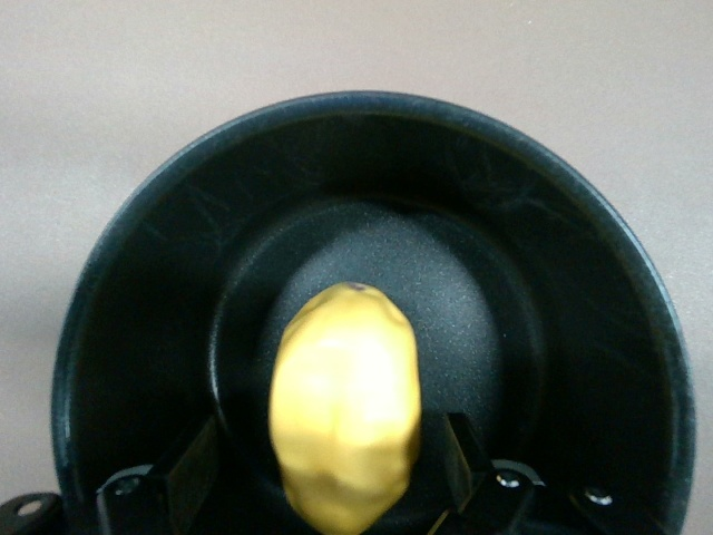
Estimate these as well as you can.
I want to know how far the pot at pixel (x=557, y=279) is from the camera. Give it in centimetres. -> approximately 15.7cm
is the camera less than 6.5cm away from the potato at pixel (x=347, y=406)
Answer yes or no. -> no
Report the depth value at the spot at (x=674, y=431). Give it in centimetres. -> approximately 10.7cm
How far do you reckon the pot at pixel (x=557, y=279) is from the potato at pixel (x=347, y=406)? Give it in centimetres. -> approximately 8.8cm
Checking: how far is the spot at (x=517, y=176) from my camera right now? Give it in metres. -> approximately 0.125m
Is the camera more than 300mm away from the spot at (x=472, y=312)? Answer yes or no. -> no
